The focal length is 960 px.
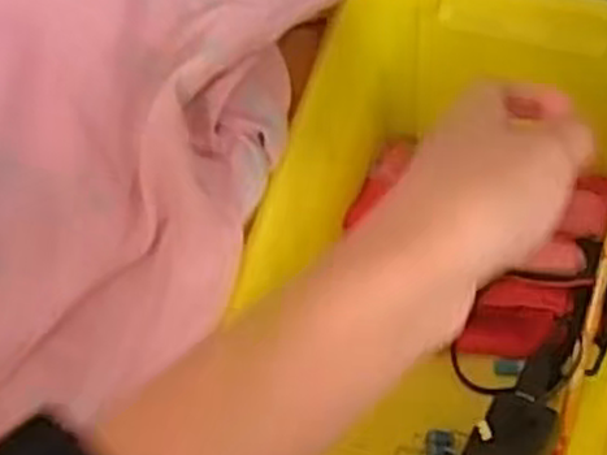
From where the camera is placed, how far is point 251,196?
0.462m

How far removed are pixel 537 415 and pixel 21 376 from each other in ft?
0.920

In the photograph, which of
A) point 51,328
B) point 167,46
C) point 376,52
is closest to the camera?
point 51,328

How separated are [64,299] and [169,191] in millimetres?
59

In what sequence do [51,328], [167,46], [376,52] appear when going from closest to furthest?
[51,328]
[167,46]
[376,52]

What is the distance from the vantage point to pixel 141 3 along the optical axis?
0.422 meters

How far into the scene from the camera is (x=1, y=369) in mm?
374

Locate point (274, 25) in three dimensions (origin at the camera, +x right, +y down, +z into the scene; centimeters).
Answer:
(-1.0, -8.6, 43.7)

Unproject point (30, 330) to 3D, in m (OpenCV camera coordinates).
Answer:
(-0.100, 0.040, 0.383)

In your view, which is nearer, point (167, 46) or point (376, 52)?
point (167, 46)

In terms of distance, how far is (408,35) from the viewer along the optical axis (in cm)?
54.5

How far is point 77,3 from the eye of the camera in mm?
412

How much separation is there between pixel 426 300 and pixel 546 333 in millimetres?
315

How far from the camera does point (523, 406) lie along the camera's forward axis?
528mm

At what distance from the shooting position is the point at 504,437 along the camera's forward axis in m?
0.523

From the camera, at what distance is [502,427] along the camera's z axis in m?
0.524

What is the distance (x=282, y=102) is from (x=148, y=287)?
0.114 meters

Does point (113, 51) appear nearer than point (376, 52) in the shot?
Yes

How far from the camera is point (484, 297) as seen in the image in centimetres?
55.0

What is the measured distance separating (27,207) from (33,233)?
0.010 meters

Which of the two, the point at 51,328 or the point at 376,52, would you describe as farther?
the point at 376,52

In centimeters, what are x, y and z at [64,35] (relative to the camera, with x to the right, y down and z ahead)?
(-9.1, -7.3, 41.1)

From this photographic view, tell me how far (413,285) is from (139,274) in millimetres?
171
